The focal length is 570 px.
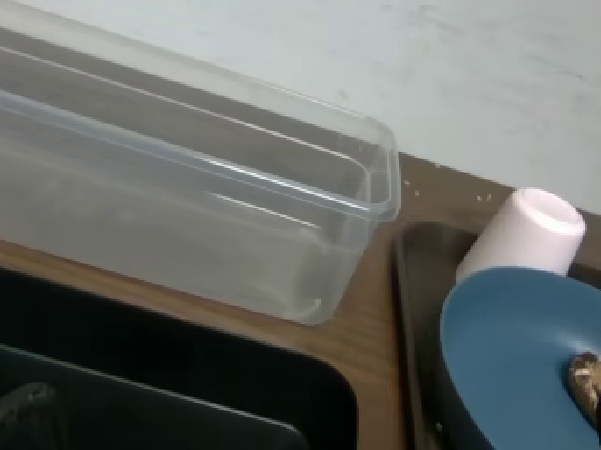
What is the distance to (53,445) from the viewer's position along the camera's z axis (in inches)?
3.77

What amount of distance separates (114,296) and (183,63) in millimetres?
164

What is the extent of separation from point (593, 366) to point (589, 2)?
358mm

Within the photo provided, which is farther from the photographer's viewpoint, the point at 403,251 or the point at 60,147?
the point at 403,251

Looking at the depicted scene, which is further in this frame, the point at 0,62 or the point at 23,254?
the point at 0,62

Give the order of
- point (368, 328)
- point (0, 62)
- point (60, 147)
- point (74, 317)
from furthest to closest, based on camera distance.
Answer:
1. point (0, 62)
2. point (368, 328)
3. point (60, 147)
4. point (74, 317)

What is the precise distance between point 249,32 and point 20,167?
319mm

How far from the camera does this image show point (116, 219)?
1.069 feet

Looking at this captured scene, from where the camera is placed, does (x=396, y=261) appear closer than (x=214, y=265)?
No

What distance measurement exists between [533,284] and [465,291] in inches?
2.57

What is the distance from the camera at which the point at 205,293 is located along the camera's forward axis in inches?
13.78

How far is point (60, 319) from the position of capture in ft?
0.903

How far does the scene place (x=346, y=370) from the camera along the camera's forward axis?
0.336 metres

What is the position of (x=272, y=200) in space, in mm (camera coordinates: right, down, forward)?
(-14, -13, 306)

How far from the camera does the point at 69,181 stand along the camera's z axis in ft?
1.029

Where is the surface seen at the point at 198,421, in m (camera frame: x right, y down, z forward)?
(-0.048, 0.094, 0.279)

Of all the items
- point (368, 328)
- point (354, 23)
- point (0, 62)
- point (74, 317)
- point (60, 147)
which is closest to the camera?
point (74, 317)

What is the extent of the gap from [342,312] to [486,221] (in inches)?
9.21

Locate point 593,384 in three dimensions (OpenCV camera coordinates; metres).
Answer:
(0.182, 0.099, 0.344)

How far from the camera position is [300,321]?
0.353 metres

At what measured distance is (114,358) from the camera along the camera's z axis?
282 mm

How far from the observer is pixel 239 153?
0.398 metres

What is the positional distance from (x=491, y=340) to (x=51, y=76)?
0.348 metres
